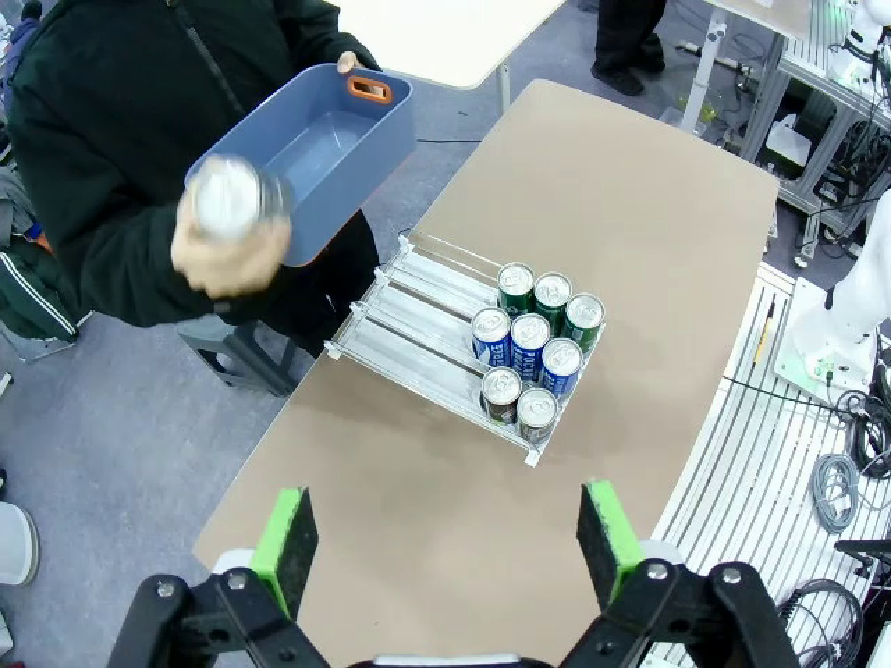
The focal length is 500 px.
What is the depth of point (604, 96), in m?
2.213
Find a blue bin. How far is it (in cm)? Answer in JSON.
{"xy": [326, 135], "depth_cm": 69.0}
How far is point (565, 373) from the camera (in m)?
0.611
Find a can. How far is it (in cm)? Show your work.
Location: (490, 326)
Edge pixels: (474, 337), (508, 337)
Apparent span = 508 - 474 = 34 px
Real span ≈ 4.5 cm
Depth = focal length × real span / apparent span = 500 × 4.5 / 34 = 66.2 cm
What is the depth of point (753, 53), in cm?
228.4
